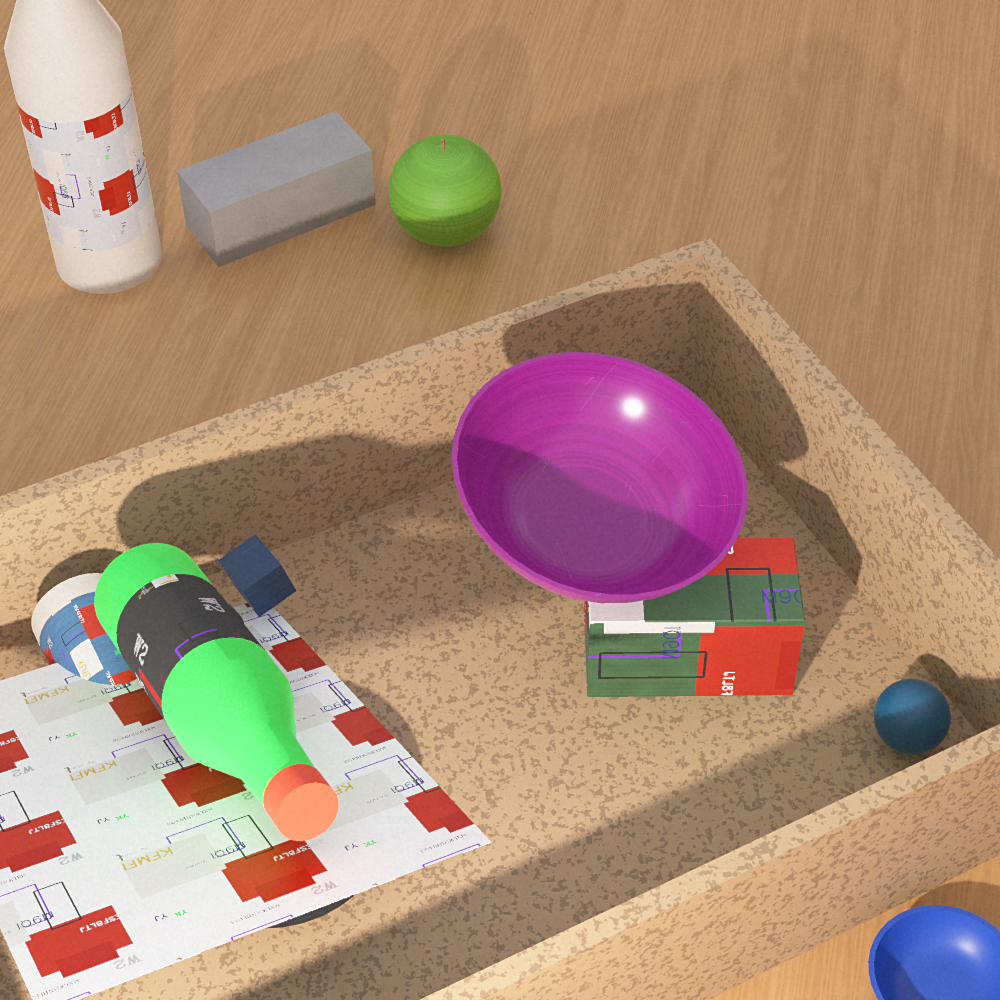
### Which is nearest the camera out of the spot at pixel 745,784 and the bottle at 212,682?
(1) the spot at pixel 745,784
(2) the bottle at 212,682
2

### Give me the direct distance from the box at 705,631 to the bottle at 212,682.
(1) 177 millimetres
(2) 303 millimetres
2

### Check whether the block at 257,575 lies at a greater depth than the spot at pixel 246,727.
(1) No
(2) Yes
2

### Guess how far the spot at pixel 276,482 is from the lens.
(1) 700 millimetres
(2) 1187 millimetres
2

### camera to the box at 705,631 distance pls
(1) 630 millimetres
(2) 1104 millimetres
2

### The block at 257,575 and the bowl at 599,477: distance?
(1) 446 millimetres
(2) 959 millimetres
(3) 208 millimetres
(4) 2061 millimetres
3

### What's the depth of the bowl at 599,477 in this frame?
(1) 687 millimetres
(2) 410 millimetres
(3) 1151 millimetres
3

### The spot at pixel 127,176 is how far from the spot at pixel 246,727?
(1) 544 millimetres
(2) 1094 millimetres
1

